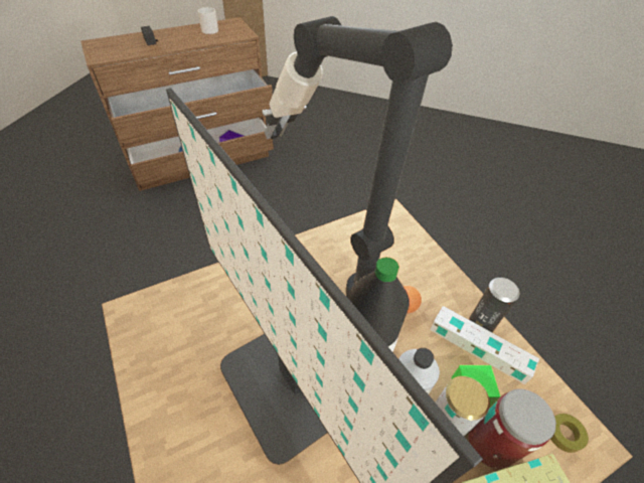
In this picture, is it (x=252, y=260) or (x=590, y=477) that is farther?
(x=590, y=477)

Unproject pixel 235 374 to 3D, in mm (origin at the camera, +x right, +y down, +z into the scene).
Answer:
(-158, 244, 727)

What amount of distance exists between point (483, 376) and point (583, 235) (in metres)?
1.78

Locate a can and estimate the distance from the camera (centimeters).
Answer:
[464, 403], 59.6 centimeters

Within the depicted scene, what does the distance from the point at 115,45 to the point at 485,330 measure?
76.36 inches

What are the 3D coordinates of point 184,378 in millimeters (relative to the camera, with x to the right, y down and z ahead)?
(-252, 252, 730)

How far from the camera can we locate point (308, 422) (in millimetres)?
677

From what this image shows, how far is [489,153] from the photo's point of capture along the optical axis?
2.53 metres

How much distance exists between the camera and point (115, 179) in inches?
88.71

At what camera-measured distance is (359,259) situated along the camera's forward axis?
0.76 metres

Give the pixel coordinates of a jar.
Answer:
(512, 429)

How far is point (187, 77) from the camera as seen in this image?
1881 millimetres

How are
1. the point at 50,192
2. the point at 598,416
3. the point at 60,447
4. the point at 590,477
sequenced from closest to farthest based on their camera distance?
the point at 590,477 → the point at 60,447 → the point at 598,416 → the point at 50,192

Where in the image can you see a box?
(485,345)

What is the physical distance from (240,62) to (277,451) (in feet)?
5.94

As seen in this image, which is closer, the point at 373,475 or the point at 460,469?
the point at 460,469

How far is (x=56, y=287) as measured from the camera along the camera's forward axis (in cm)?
176.8

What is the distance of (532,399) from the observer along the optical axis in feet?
1.88

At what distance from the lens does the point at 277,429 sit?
26.32 inches

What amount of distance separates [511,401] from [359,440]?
26.8cm
